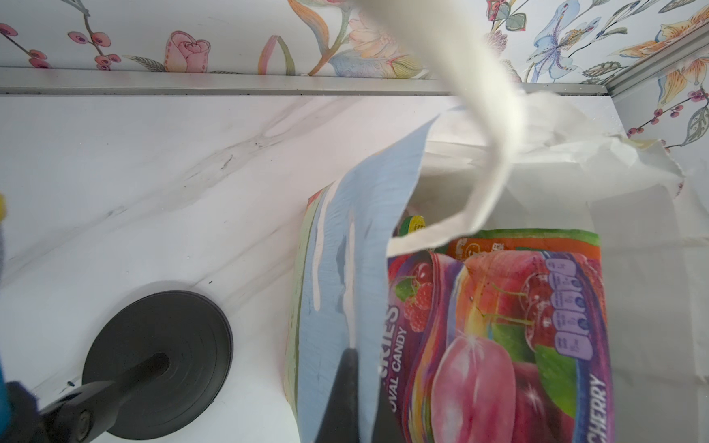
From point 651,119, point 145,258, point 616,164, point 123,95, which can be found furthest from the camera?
point 651,119

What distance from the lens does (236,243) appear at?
30.3 centimetres

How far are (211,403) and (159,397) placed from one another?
44mm

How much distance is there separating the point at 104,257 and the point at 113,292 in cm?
3.3

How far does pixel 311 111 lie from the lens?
1.202 feet

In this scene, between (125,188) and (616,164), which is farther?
(125,188)

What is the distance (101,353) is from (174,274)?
7.6 cm

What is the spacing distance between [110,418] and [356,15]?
1.320 feet

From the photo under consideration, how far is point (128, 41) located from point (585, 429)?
0.466 metres

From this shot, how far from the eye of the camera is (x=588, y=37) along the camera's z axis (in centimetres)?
49.2

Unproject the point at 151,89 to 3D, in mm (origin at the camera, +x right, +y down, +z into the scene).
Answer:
(-241, -146, 321)

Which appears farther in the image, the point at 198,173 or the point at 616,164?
the point at 198,173

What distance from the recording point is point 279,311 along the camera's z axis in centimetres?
30.3

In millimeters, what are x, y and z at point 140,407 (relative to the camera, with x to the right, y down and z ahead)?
(-183, 149, 243)

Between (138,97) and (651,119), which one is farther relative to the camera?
(651,119)

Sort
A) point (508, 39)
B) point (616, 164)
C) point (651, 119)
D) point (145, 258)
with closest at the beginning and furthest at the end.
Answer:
point (616, 164) < point (145, 258) < point (508, 39) < point (651, 119)

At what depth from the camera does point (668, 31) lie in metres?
0.521

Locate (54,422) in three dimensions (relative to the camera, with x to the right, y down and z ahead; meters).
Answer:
(-0.117, 0.073, 0.111)

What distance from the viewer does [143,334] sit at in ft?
0.821

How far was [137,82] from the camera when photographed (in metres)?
0.320

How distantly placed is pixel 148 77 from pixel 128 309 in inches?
9.87

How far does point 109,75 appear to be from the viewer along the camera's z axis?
31.3 cm

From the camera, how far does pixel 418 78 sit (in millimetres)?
468
